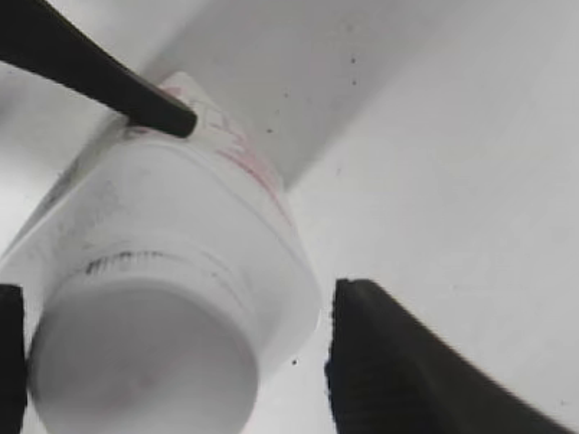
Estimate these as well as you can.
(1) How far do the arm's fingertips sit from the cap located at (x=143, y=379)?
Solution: Around 1.2 cm to the cap located at (x=143, y=379).
